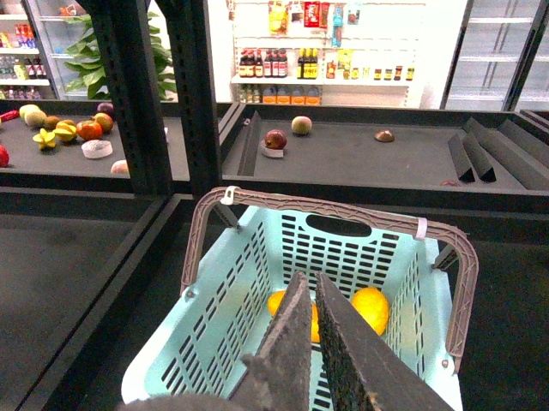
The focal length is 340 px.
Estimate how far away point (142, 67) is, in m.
0.709
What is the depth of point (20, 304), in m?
0.622
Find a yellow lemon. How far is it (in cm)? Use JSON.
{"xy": [369, 301], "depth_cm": 53.9}
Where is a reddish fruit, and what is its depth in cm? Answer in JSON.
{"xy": [90, 130], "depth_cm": 131.8}
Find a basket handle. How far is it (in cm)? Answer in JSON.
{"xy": [422, 229], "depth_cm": 31.0}
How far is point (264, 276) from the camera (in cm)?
59.7
